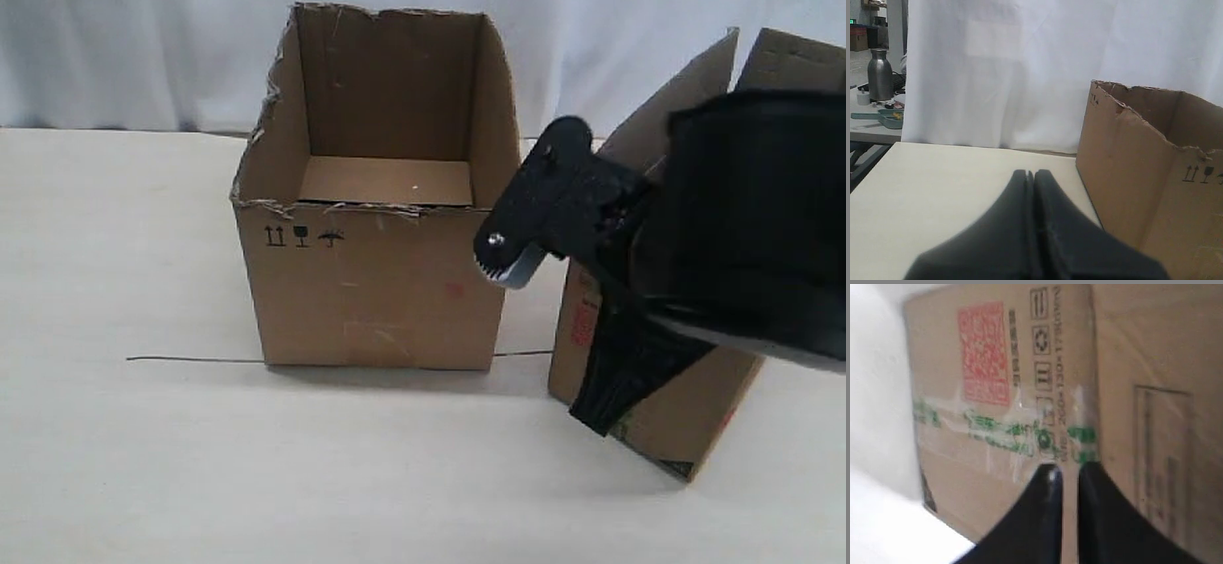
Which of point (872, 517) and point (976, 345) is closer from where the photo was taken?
point (976, 345)

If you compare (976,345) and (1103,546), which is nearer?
(1103,546)

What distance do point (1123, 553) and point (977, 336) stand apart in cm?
14.4

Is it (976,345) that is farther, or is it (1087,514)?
(976,345)

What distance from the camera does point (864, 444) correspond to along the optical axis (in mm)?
275

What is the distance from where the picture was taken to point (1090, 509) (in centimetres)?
9.6

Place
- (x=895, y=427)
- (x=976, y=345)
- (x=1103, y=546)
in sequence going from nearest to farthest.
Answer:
(x=1103, y=546)
(x=976, y=345)
(x=895, y=427)

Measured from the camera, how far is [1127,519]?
8.7 cm

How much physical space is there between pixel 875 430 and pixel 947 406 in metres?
0.065

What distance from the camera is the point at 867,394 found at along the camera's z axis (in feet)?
0.891

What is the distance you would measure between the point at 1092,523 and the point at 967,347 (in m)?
0.135

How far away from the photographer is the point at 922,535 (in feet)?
1.016

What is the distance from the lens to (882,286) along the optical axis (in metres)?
0.266

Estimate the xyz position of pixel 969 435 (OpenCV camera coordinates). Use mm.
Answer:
(-33, 6, 223)

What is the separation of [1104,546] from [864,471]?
23.1 cm

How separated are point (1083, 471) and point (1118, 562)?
0.043m

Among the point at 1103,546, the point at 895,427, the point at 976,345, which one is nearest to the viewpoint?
the point at 1103,546

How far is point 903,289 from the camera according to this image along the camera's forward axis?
274 mm

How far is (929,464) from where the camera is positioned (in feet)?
0.903

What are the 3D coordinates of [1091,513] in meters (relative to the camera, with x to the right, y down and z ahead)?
(0.011, 0.019, 0.094)

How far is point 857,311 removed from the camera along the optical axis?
260mm

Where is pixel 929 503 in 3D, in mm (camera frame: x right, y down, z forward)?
(-67, 50, 289)

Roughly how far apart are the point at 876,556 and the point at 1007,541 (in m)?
0.243
